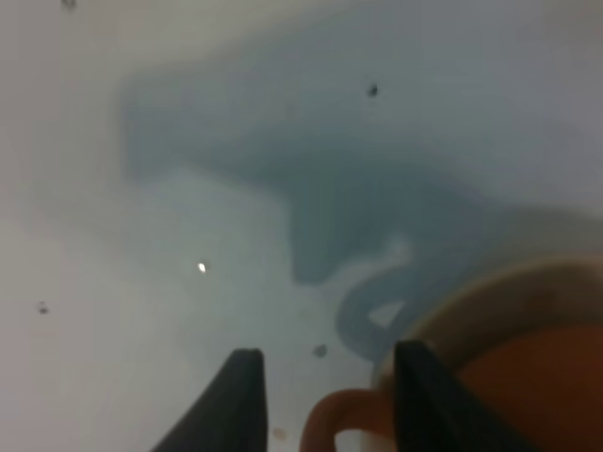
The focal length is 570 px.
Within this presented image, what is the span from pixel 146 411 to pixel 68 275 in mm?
48

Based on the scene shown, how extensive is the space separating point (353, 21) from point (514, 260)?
0.253 feet

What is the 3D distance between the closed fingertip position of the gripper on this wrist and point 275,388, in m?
0.058

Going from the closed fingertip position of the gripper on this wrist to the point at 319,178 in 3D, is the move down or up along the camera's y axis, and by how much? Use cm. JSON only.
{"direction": "up", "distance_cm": 4.3}

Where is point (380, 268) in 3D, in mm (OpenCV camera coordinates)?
(22, 12, 162)

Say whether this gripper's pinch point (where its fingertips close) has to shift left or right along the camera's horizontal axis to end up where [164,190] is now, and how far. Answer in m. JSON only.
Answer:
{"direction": "left", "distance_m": 0.040}

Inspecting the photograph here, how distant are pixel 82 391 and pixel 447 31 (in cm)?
14.6

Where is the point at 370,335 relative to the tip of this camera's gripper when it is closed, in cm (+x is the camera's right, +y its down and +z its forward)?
(1.7, 0.2, 4.7)

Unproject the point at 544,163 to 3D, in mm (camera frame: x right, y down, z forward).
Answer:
(62, -16, 150)

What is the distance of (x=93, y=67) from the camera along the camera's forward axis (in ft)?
0.488

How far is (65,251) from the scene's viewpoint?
163 mm

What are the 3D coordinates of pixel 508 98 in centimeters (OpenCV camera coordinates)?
(5.2, -3.3, 14.6)

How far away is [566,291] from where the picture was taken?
0.516ft

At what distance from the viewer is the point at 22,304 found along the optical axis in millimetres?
169

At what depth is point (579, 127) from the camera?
0.146 metres

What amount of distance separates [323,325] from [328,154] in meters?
0.050

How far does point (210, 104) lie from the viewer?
0.151m

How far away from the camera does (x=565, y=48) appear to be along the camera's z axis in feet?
0.467

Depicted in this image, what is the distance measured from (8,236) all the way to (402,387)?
0.120 meters

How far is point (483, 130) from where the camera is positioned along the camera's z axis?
0.149 m

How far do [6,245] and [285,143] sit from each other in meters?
0.085

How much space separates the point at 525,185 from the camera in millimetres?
152
